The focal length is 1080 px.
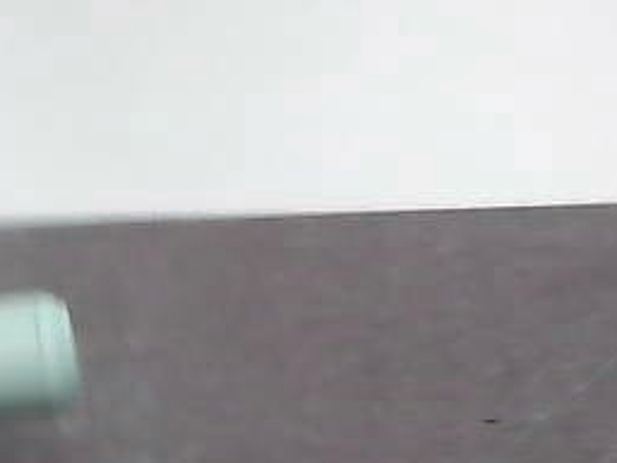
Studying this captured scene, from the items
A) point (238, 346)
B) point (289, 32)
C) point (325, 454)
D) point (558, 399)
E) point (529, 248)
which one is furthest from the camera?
point (289, 32)

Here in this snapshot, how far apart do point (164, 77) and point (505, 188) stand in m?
0.241

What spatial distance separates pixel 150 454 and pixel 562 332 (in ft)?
0.735

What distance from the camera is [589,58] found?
0.713 m

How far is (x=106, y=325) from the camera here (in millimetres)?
582

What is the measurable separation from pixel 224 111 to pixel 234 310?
18.5 cm

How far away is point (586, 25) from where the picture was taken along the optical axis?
70.6cm

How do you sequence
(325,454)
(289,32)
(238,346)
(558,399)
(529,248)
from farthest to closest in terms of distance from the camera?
(289,32) → (529,248) → (238,346) → (558,399) → (325,454)

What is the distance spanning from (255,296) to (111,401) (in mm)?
136

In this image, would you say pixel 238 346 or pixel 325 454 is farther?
pixel 238 346

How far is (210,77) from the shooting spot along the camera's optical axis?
722mm

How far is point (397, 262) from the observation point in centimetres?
65.2

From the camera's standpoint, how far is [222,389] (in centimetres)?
50.6

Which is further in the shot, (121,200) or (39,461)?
(121,200)

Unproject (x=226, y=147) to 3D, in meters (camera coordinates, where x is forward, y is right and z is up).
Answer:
(0.738, -0.055, 0.057)

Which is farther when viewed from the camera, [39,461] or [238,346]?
[238,346]

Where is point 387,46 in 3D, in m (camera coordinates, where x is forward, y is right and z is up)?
(0.713, 0.051, 0.119)

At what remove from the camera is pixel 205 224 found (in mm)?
733

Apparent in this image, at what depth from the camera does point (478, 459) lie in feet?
1.440

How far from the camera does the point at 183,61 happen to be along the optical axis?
719 mm

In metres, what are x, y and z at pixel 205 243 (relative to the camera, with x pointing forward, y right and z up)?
(0.697, -0.066, -0.008)

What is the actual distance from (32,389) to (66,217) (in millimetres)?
487

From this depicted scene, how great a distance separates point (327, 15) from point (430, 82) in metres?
0.080
